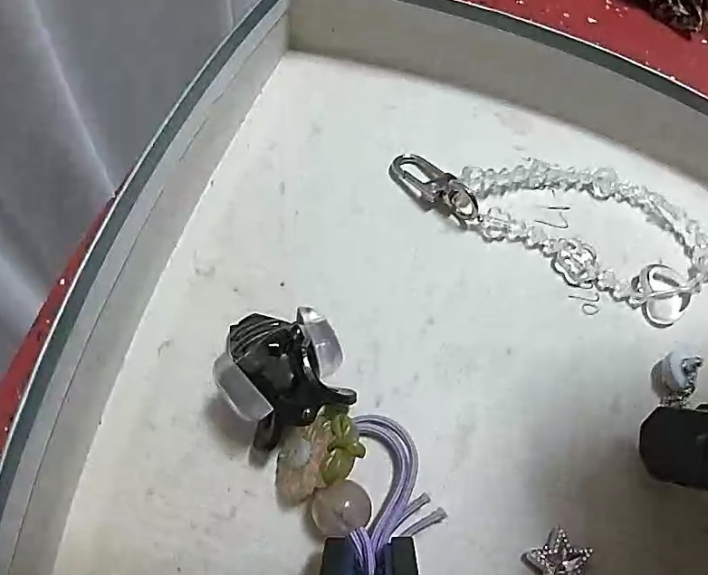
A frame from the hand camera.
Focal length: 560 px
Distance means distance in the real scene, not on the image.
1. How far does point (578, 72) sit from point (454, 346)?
around 11 centimetres
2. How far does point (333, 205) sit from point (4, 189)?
around 34 centimetres
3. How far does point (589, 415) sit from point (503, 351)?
around 3 centimetres
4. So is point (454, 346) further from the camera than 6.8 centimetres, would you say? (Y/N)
Y
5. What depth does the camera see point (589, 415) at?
around 14 centimetres
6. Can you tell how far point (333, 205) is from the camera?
around 17 centimetres
